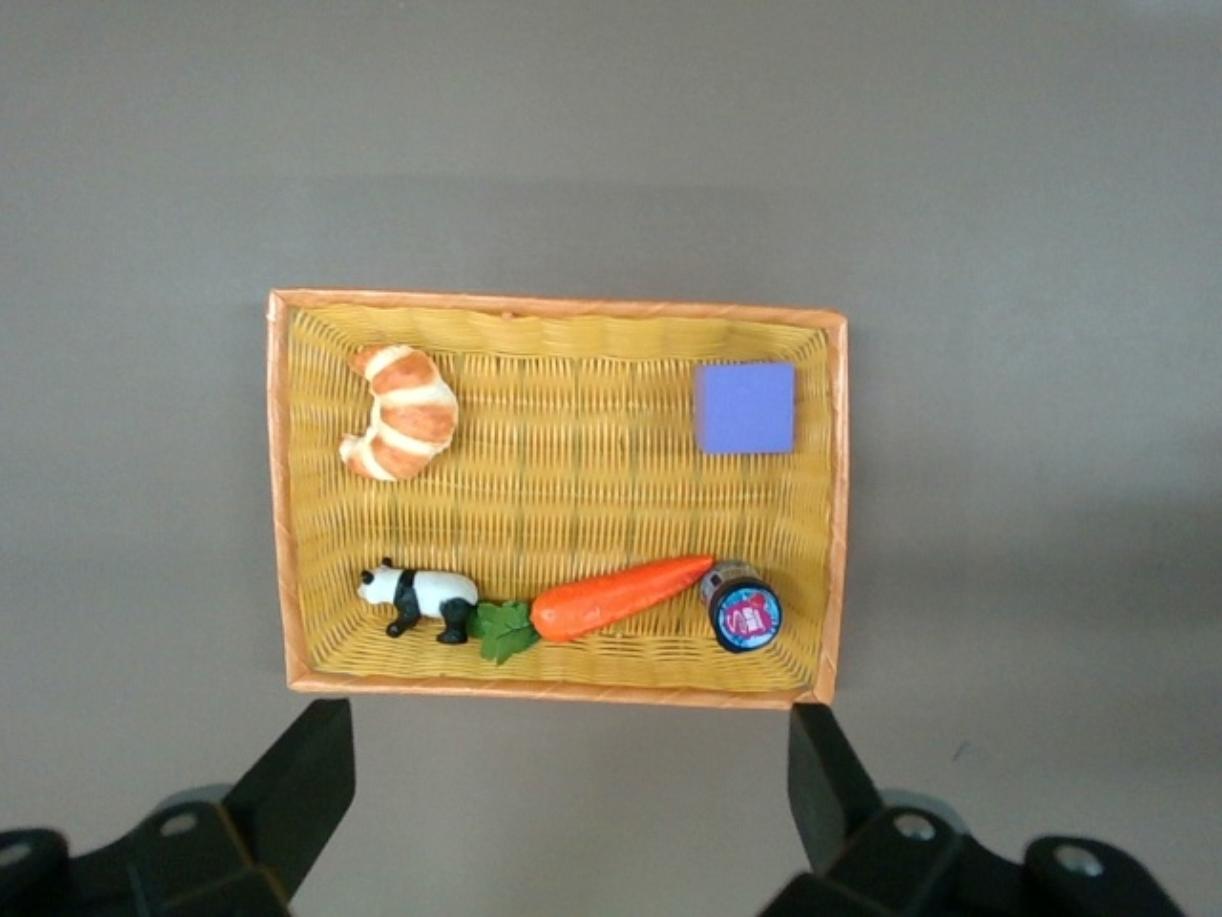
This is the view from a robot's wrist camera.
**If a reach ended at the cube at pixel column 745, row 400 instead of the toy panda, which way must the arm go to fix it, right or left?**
Left.

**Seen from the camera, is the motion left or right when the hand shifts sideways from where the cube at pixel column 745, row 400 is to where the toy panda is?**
Left.

